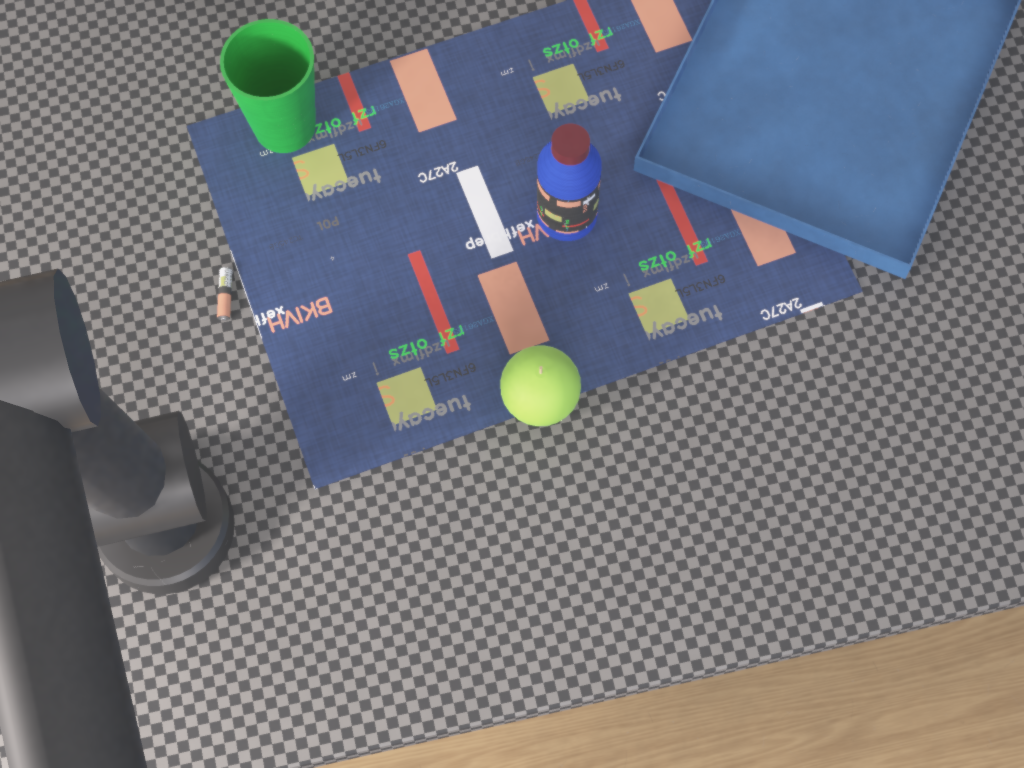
- measured depth of the battery seen at <224, 294>: 1.38 metres
- the bottle seen at <568, 184> depth: 1.32 metres
- the cup seen at <273, 72> camera range: 1.41 metres
